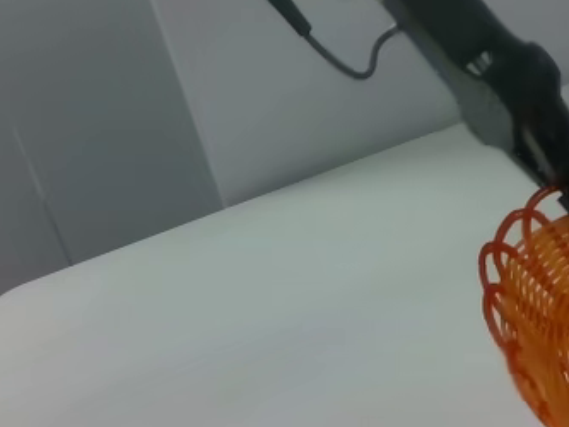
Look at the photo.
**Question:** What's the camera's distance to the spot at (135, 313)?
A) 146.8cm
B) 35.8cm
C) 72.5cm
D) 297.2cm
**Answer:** C) 72.5cm

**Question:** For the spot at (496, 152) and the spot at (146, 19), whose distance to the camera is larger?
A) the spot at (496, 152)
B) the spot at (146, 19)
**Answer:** B) the spot at (146, 19)

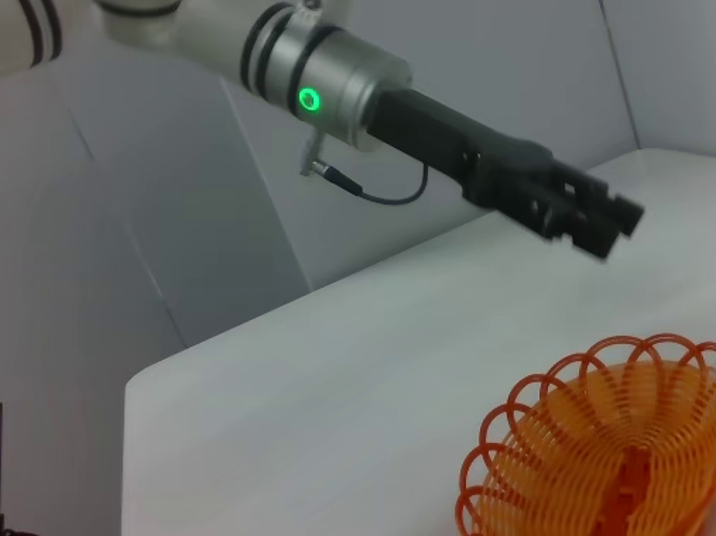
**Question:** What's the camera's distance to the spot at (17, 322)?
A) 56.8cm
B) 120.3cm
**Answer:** B) 120.3cm

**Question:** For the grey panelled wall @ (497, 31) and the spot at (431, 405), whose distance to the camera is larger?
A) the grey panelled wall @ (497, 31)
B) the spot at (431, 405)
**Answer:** A) the grey panelled wall @ (497, 31)

